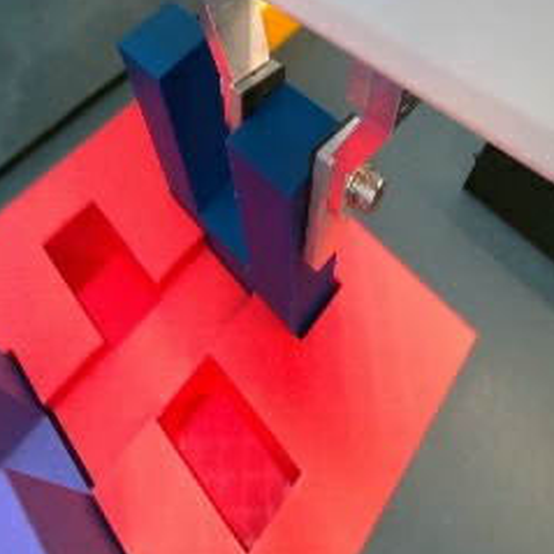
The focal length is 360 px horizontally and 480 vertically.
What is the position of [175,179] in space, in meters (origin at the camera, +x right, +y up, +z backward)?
(-0.055, 0.039, -0.195)

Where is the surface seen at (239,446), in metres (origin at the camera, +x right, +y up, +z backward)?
(-0.021, -0.072, -0.203)

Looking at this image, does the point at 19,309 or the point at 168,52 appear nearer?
the point at 168,52

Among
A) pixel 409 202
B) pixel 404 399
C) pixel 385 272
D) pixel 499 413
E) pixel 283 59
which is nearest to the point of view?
pixel 404 399

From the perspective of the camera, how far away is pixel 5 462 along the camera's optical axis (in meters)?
0.16

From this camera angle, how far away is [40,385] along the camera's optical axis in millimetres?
168

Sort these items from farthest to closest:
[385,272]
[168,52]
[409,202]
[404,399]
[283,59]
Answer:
[283,59], [409,202], [385,272], [404,399], [168,52]

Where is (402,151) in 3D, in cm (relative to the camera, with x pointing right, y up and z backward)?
(10.3, 7.7, -30.4)

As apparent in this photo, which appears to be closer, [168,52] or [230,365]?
[168,52]

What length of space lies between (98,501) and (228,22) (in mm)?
151

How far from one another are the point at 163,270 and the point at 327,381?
97mm

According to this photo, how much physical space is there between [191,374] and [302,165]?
0.10 m

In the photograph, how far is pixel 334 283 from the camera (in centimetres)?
19.7

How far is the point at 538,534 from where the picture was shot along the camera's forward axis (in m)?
0.20

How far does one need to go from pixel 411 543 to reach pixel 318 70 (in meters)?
0.29

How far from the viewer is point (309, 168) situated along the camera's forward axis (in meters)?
0.12

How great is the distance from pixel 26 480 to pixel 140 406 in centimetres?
6.5

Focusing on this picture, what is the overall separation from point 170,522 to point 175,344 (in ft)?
0.21

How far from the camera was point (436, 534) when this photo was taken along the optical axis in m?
0.20

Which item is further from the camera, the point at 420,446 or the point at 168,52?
the point at 420,446

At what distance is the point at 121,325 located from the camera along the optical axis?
0.738 feet

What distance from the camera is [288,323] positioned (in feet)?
0.58

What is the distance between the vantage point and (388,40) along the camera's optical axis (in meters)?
0.07
